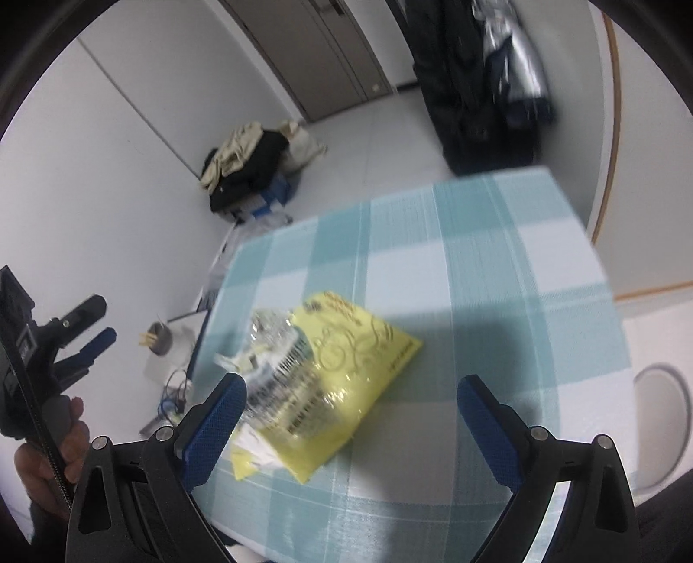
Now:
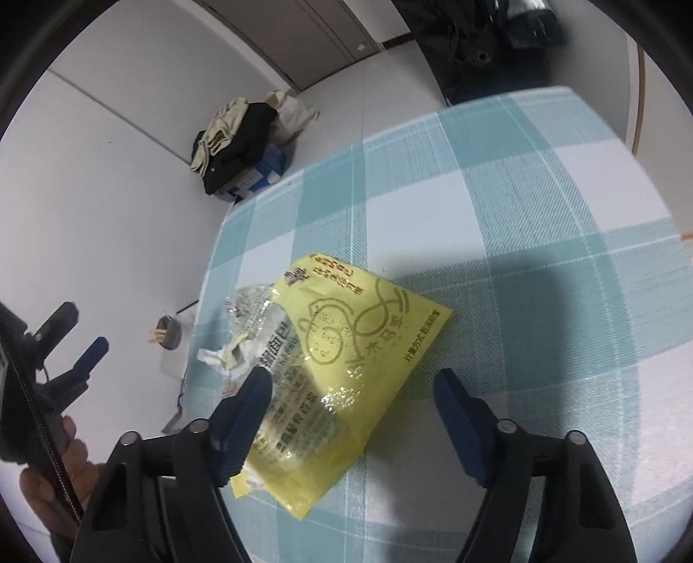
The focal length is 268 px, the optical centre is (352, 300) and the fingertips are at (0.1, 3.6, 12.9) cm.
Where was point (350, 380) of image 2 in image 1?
[348, 383]
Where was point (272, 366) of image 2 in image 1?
[289, 370]
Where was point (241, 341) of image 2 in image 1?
[259, 350]
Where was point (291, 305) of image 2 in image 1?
[308, 328]
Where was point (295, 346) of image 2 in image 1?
[309, 356]
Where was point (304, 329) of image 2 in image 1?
[317, 345]
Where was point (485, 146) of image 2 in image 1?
[464, 221]
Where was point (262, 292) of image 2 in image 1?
[280, 315]
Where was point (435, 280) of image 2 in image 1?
[412, 321]
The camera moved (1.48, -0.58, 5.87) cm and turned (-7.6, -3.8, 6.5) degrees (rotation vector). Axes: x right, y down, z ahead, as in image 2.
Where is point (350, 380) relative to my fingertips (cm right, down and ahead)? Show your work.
In image 1: (348, 383)
Lens distortion: small
Without the rotation = (348, 383) rotated by (7.6, 3.8, -6.5) degrees = (373, 344)
Disparity in y = 344 − 380 = -36 px
Pixels from centre = 344 − 300 = 44 px
Depth = (focal length × move down − pixels from centre × move ahead) / disparity = (268 × (-0.58) − 44 × 5.87) / (-36) = (-155.44 − 258.28) / (-36) = -413.72 / (-36) = 11.5 cm
Right of the camera ≈ -0.1 cm
Down from the camera ≈ 3.6 cm
Offset = (right, down, depth) − fingertips = (-0.1, 3.6, 11.5) − (0.1, 3.6, 12.9) = (-0.2, 0.0, -1.4) cm
Is that point where the fingertips would close? yes
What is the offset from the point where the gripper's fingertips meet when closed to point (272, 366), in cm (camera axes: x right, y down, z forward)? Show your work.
In image 1: (289, 370)
Lens distortion: small
Without the rotation = (289, 370) rotated by (7.6, 3.8, -6.5) degrees = (315, 338)
Disparity in x = 315 − 272 = 43 px
Pixels from centre = 315 − 352 = -37 px
Depth = (focal length × move right − pixels from centre × move ahead) / disparity = (268 × 1.48 − (-37) × 5.87) / 43 = (396.64 − (-217.19)) / 43 = 613.83 / 43 = 14.3 cm
Right of the camera ≈ -4.6 cm
Down from the camera ≈ 3.7 cm
Offset = (right, down, depth) − fingertips = (-4.6, 3.7, 14.3) − (0.1, 3.6, 12.9) = (-4.7, 0.1, 1.4) cm
Is that point where the fingertips would close? maybe
